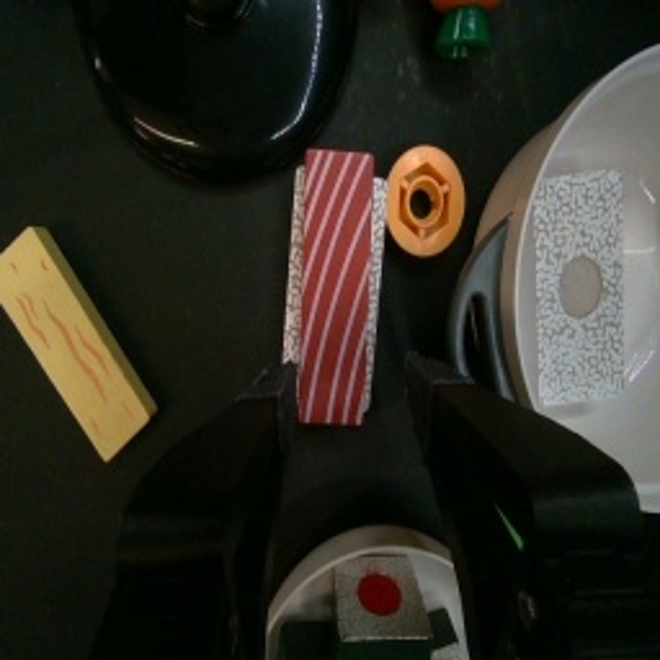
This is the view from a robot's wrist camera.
3D dist the surface at (297, 29) to the surface at (223, 63):
3.2 cm
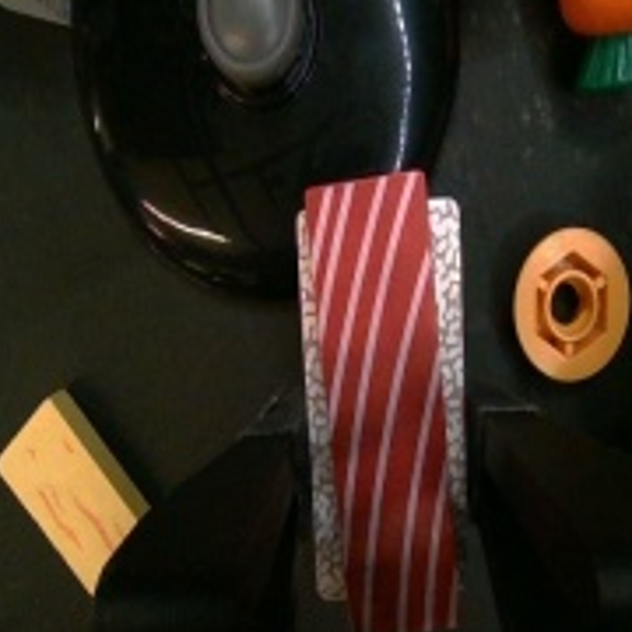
3D dist the surface at (15, 173) to the surface at (163, 240):
5.5 cm
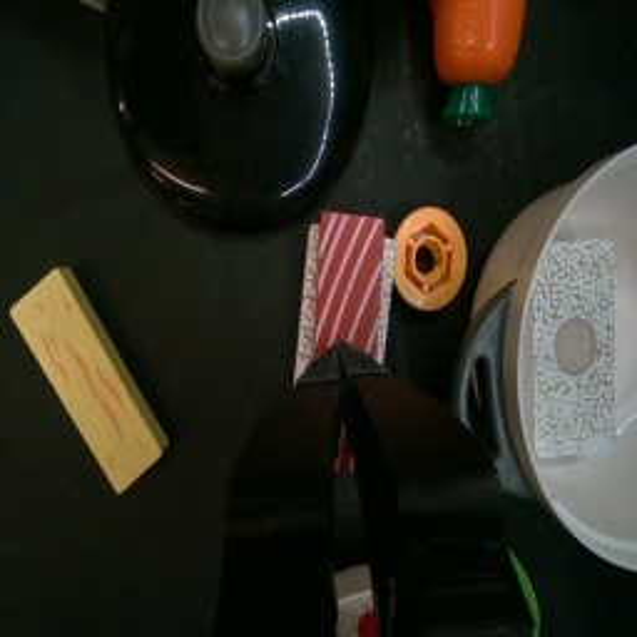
3D dist the surface at (153, 359) to the surface at (381, 598):
12.8 cm
